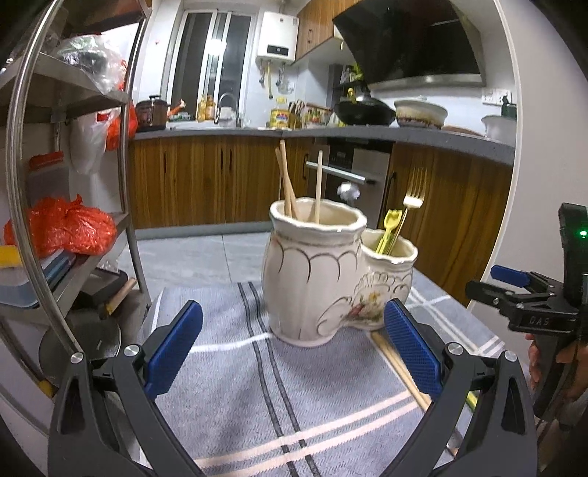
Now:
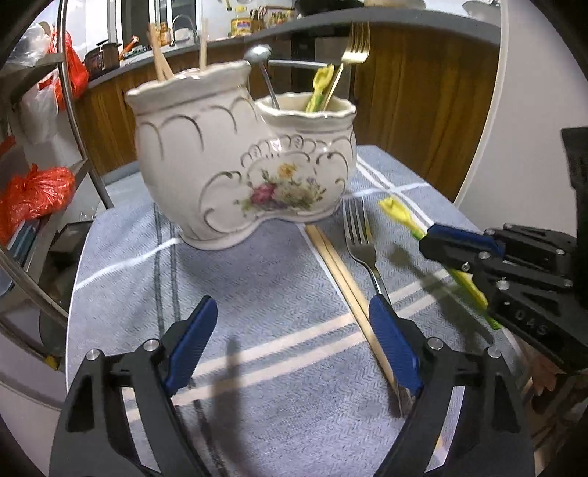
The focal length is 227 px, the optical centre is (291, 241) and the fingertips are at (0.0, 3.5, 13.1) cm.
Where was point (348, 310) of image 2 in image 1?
[406, 388]
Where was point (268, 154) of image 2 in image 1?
[366, 285]
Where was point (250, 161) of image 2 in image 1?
[357, 290]
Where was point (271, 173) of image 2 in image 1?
[364, 298]
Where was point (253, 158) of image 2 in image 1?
[359, 287]
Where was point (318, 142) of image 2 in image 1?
[396, 278]
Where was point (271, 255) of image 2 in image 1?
[350, 354]
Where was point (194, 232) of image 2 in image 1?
[300, 334]
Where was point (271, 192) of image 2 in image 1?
[360, 309]
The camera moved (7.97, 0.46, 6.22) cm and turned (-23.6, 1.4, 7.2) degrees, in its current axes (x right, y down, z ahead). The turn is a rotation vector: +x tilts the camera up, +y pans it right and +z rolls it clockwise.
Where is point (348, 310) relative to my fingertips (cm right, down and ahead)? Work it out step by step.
In image 1: (406, 388)
Lens distortion: too large to triangulate
Depth by eye ~ 14.1 cm
Right of the camera ~ 3.8 cm
Down from the camera ~ 4.6 cm
From the fingertips = (right, down, depth) - fingertips = (3.8, 4.6, 14.1) - (0.0, 3.5, 13.1) = (3.8, 1.1, 1.0) cm
Is that point where the fingertips would close? maybe
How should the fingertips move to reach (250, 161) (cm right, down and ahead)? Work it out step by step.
In image 1: (357, 290)
Lens distortion: too large to triangulate
Depth by eye ~ 13.2 cm
Right of the camera ~ -2.5 cm
Down from the camera ~ -4.9 cm
From the fingertips = (right, down, depth) - fingertips = (-2.5, -4.9, 13.2) - (0.0, 3.5, 13.1) = (-2.5, -8.4, 0.1) cm
Is that point where the fingertips would close? no
